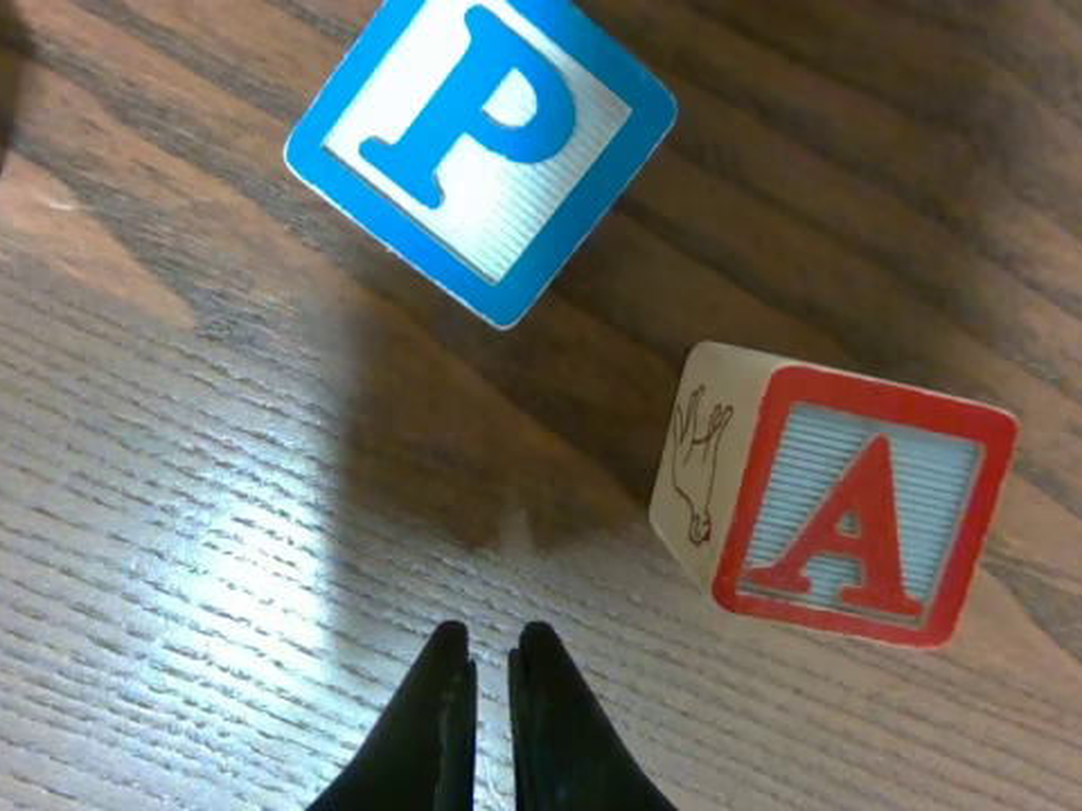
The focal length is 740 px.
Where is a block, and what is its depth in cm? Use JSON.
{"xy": [830, 471], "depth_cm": 8.0}
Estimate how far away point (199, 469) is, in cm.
10.9
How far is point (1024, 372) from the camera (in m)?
0.109
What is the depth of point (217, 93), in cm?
10.1
